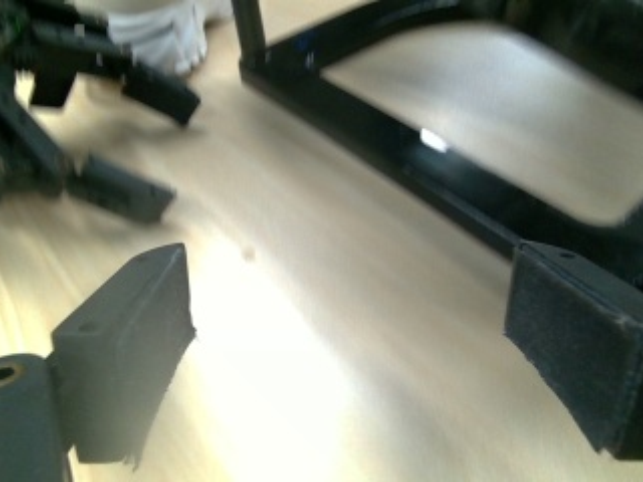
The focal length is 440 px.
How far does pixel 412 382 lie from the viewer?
0.482 ft

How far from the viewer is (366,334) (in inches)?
6.30

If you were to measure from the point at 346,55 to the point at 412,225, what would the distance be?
15.2cm

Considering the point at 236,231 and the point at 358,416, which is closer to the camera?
the point at 358,416

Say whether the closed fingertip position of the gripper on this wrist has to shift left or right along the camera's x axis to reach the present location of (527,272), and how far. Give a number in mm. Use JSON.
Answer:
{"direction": "right", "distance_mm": 36}

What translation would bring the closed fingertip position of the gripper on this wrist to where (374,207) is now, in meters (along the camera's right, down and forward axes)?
(0.018, -0.022, 0.088)

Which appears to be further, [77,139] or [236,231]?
[77,139]

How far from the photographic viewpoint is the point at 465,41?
0.937 feet

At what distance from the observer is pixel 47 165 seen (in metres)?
0.162

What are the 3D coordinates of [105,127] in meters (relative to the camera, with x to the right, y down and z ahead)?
(-0.134, -0.070, 0.266)

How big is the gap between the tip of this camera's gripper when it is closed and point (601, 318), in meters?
0.057

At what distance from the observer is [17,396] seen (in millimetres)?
56

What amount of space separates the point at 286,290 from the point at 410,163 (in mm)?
82

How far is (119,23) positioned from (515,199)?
0.239m

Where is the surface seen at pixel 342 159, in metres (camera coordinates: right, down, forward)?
(0.011, -0.042, 0.224)

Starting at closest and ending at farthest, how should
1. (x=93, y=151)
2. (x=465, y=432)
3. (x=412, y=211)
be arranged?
(x=465, y=432), (x=412, y=211), (x=93, y=151)

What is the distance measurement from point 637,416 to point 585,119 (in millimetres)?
201

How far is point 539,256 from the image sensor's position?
0.088 metres

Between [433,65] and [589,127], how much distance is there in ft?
0.320

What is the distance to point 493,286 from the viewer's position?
168 millimetres

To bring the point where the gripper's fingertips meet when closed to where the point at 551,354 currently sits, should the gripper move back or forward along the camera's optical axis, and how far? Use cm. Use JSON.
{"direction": "back", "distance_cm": 2.8}

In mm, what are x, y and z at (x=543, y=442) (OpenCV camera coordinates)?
(67, 61, 132)

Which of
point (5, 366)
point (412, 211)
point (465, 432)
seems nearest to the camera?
point (5, 366)

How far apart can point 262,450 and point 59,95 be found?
0.679 feet

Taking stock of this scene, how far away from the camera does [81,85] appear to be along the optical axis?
30.3cm

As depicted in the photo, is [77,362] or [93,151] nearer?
[77,362]

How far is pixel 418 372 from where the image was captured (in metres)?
0.149
